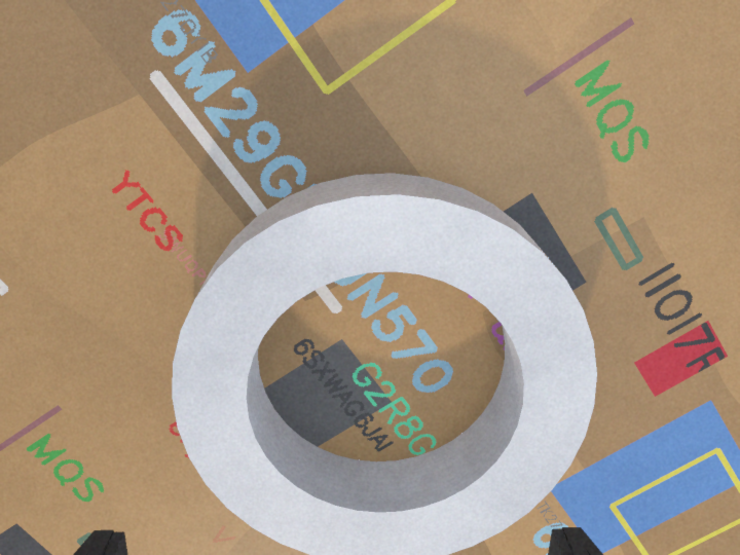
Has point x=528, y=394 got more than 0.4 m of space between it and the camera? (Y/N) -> N
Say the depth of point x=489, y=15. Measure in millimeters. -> 169 mm
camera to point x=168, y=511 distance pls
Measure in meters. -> 0.223 m
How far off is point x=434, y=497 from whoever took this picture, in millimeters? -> 197 mm
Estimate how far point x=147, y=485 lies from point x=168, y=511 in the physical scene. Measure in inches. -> 0.5 in
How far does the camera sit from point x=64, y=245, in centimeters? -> 18.8 cm
